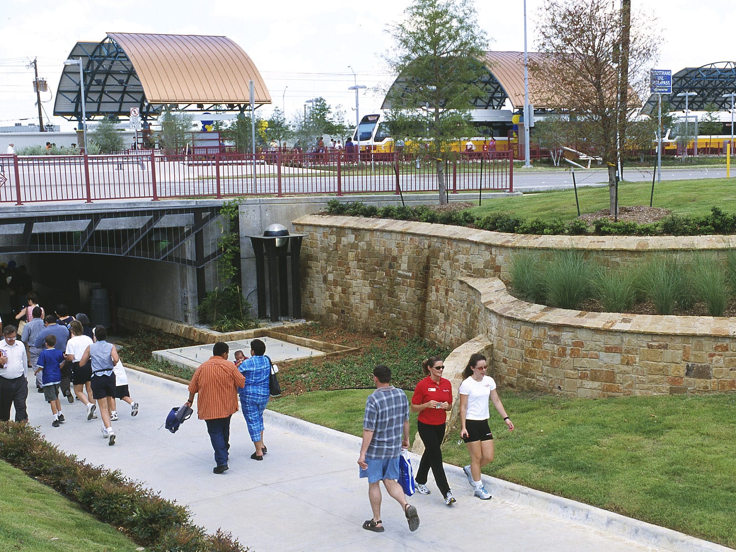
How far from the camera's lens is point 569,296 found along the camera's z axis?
11.8 meters

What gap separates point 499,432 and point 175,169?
1288cm

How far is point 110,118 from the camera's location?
5391 cm

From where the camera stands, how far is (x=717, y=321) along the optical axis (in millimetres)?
9969

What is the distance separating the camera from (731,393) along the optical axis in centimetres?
959

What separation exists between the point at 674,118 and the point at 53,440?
4878cm

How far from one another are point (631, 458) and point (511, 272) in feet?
17.7

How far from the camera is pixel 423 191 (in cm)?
2217

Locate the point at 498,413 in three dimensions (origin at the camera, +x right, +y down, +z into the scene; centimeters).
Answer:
(166, 175, 1055)

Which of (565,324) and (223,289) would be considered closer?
(565,324)

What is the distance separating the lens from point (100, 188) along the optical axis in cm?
1851

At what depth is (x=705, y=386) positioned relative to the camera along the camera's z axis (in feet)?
31.8

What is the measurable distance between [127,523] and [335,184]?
15.7m

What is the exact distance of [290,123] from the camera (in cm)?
6357

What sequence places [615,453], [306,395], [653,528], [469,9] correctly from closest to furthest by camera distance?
[653,528] < [615,453] < [306,395] < [469,9]

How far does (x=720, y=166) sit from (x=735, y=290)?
92.4ft

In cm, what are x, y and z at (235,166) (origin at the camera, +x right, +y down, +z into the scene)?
(-334, -277, 2078)

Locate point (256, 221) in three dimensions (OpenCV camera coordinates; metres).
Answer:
(-2.78, -1.37, 20.52)

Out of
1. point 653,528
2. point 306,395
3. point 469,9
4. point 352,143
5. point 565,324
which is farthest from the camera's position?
point 352,143

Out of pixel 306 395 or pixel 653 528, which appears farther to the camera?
pixel 306 395

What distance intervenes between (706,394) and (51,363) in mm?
8552

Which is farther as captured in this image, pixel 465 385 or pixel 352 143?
pixel 352 143

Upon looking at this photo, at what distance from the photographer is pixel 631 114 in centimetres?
1617
